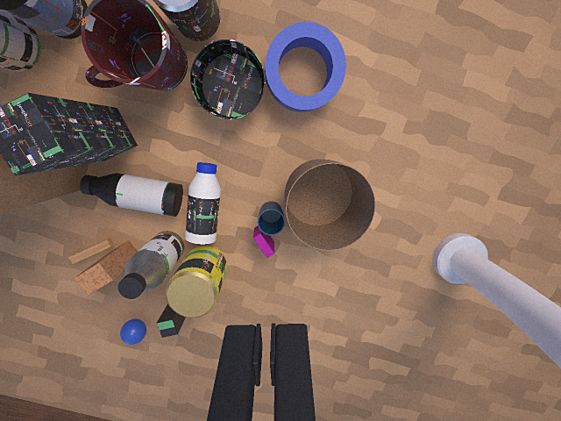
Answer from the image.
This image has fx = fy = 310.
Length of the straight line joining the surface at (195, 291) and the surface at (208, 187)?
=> 15.3 cm
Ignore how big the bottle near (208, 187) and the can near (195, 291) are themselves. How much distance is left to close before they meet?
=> 1.9 cm
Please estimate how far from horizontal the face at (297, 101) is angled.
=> 0°
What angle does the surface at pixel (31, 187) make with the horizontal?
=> 90°
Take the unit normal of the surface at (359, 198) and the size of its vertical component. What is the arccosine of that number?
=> 88°
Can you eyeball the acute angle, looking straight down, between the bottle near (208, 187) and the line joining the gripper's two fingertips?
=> 80°
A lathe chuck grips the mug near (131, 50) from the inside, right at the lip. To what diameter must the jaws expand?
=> 8.6 cm
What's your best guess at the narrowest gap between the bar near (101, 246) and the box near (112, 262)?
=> 0.7 cm
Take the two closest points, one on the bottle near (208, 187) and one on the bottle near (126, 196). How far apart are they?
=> 1.4 cm
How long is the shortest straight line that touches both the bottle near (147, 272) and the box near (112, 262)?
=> 2.3 cm
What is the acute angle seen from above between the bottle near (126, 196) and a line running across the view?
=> 11°
